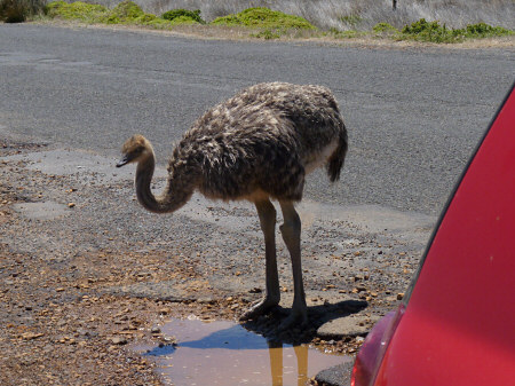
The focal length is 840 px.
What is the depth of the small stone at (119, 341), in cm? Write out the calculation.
Endpoints: (110, 341), (127, 341)
True span ~ 10.1 cm
Apparent span = 127 - 110 = 17 px
Distance from the camera = focal length * true span / apparent span = 840 * 10.1 / 17 = 499.1 cm
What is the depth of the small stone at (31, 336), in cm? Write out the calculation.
Endpoints: (21, 335), (42, 336)
True span ~ 12.9 cm
Apparent span = sqrt((42 - 21)**2 + (336 - 335)**2) = 21 px
Distance from the camera = focal length * true span / apparent span = 840 * 12.9 / 21 = 516.0 cm
